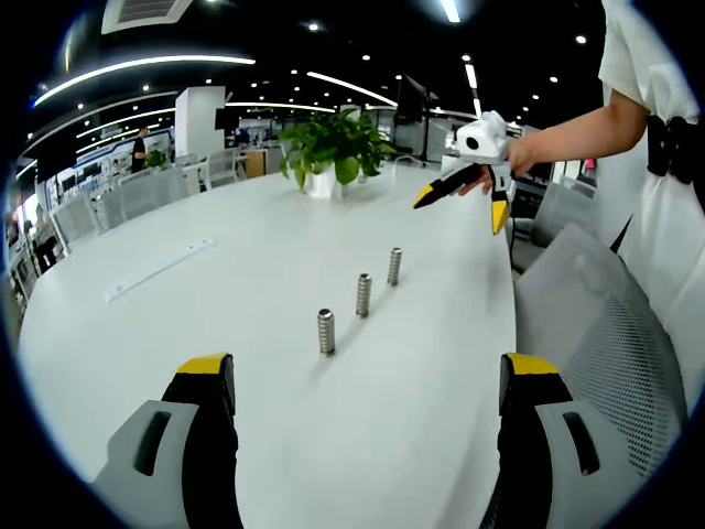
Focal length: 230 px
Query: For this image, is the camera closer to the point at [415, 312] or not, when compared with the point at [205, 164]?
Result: Yes.
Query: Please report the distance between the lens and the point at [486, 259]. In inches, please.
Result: 17.3
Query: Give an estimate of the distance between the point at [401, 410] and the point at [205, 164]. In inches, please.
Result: 129.1
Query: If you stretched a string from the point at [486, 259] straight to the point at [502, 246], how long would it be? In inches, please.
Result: 4.8
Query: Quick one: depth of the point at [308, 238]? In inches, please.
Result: 18.7
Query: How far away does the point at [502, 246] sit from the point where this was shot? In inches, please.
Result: 20.1
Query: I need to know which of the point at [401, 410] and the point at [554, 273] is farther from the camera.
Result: point at [554, 273]
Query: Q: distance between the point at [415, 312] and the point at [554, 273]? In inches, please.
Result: 9.0
